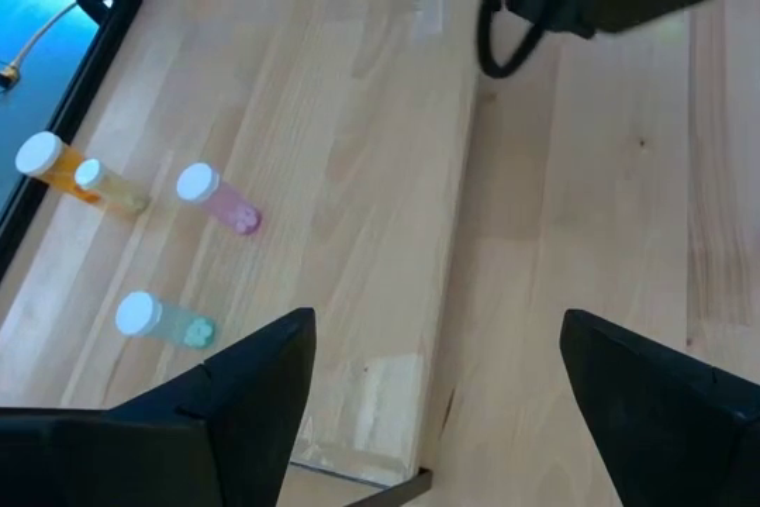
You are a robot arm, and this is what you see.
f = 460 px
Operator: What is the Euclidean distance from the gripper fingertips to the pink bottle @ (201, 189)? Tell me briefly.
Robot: The separation between the fingertips and the pink bottle @ (201, 189) measures 23.4 cm.
